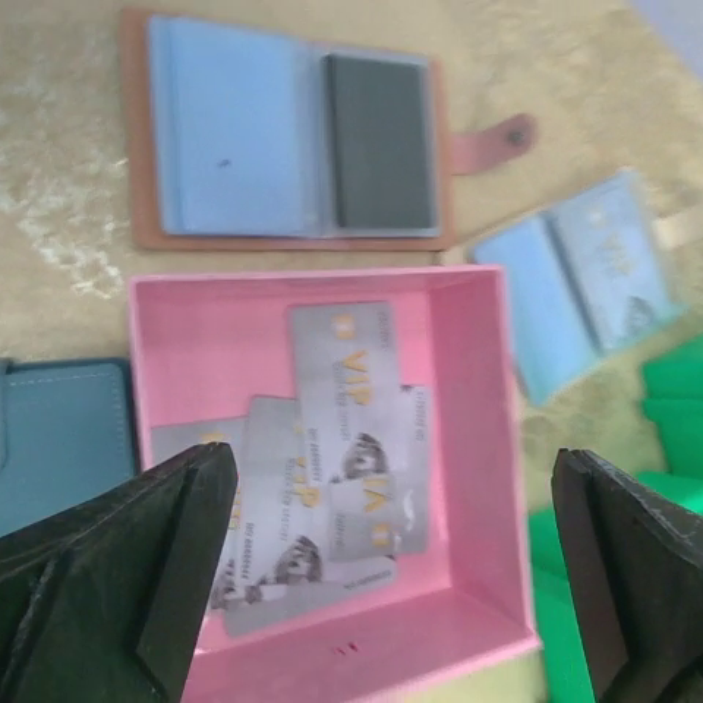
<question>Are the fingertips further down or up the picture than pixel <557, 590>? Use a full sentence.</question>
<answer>The fingertips are further up in the picture.</answer>
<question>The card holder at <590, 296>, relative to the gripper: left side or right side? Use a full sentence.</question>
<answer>From the hand's current position, the card holder at <590, 296> is to the right.</answer>
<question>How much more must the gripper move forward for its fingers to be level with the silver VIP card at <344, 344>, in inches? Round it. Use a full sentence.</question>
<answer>Along the tool axis, the silver VIP card at <344, 344> sits beyond the tool tip by 5 inches.</answer>
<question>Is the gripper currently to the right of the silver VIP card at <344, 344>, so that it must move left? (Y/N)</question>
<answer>Y.</answer>
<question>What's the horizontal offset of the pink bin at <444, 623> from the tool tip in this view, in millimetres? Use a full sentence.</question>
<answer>The side-to-side move that centers the gripper on the pink bin at <444, 623> is 17 millimetres to the right.</answer>
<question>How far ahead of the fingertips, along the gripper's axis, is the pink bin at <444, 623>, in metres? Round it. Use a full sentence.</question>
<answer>Ignoring sideways offset, the pink bin at <444, 623> is ahead of the fingertips along the approach axis by 0.02 metres.</answer>
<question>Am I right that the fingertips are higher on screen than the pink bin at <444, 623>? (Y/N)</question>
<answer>Y.</answer>
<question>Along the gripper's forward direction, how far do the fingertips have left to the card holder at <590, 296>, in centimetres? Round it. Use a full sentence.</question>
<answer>The along-axis distance from the fingertips to the card holder at <590, 296> works out to 19 centimetres.</answer>
